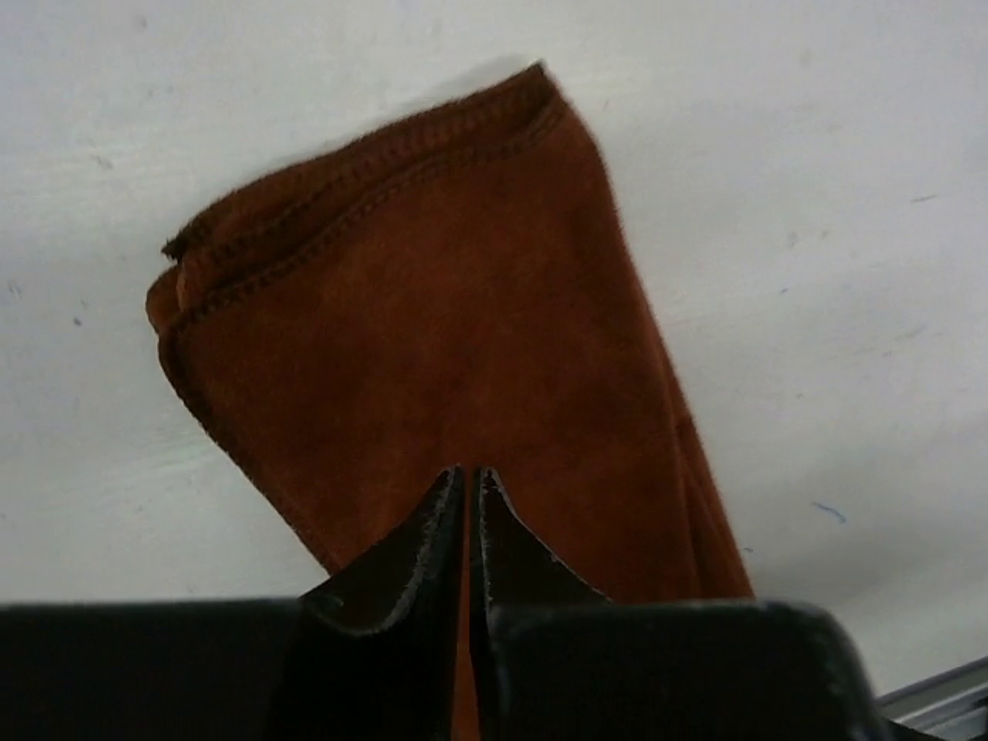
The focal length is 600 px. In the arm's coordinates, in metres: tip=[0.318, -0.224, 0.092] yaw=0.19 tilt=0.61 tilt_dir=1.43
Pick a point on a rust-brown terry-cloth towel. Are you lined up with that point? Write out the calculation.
Rust-brown terry-cloth towel: pixel (417, 301)
Where the gripper would land, going straight down: (435, 392)
Error right in the image ≈ -0.005 m
Error up in the image ≈ 0.033 m
Image right, in the arm's axes = (cos(yaw), sin(yaw)) = (cos(0.19), sin(0.19)) = (0.982, 0.189)
Image up, in the arm's axes = (-sin(yaw), cos(yaw)) = (-0.189, 0.982)
Move = error right × image right + error up × image up = -0.005 × (0.982, 0.189) + 0.033 × (-0.189, 0.982) = (-0.011, 0.031) m
Goal = tip + move = (0.318, -0.224) + (-0.011, 0.031) = (0.307, -0.193) m
Distance to move = √((-0.011)² + 0.031²) = 0.033 m
Lined up (within 0.02 m)? 0.033 ≥ 0.02, so no
